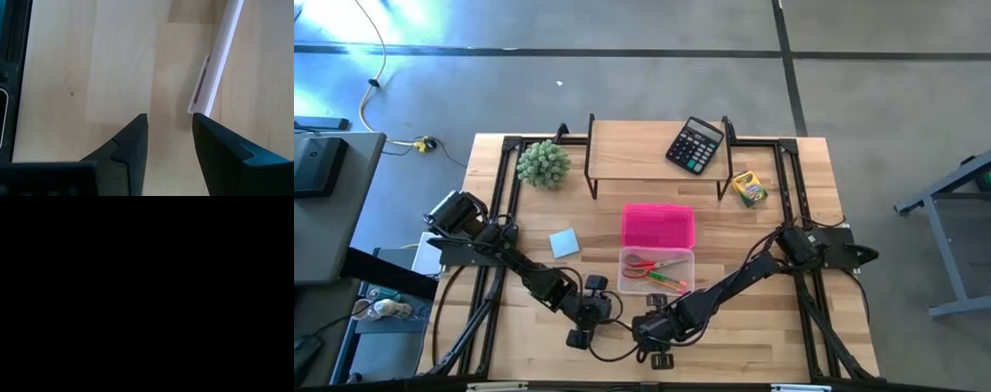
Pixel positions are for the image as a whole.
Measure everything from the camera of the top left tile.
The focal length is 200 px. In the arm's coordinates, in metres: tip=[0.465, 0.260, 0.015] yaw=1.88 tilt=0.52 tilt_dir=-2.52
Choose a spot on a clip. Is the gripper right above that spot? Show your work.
Clip: pixel (204, 93)
Going straight down, the gripper lands at: (175, 120)
Offset right in the picture ≈ 0.018 m
Offset up in the picture ≈ 0.017 m
Picture right, in the arm's axes = (cos(yaw), sin(yaw)) = (cos(1.88), sin(1.88)) = (-0.304, 0.953)
Picture up, in the arm's axes = (-sin(yaw), cos(yaw)) = (-0.953, -0.304)
Move = offset right · picture right + offset up · picture up = 0.018 · (-0.304, 0.953) + 0.017 · (-0.953, -0.304) = (-0.022, 0.012) m
Goal = tip + move = (0.465, 0.260) + (-0.022, 0.012) = (0.443, 0.272) m
Length of the move = √((-0.022)² + 0.012²) = 0.025 m
Lined up (within 0.02 m)? 0.025 ≥ 0.02, so no
